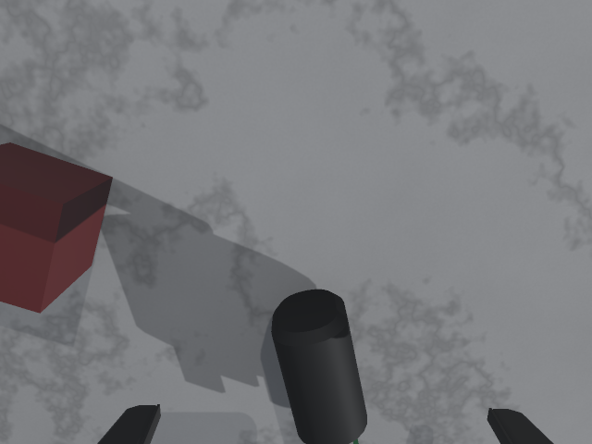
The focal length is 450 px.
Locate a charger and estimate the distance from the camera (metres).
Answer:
[319, 367], 0.129 metres

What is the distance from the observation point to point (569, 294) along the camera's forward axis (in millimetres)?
157

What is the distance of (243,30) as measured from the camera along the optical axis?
0.429 feet

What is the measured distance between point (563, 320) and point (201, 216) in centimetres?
13.2

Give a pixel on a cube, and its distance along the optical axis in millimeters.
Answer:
(46,225), 114 millimeters

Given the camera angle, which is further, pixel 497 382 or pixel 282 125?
pixel 497 382

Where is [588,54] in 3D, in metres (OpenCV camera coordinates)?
(0.086, -0.050, 0.133)

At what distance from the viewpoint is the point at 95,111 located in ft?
0.451

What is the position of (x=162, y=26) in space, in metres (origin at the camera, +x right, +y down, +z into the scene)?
(-0.039, -0.057, 0.130)

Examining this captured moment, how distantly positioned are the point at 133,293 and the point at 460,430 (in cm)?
13.3

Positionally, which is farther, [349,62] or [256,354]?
[256,354]

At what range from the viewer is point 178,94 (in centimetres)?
13.6

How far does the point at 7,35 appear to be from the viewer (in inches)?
5.15

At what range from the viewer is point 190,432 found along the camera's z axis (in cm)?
17.4

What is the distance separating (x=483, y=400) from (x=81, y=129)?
0.170m

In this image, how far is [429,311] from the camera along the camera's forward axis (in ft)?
0.520

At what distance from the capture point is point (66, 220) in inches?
4.65
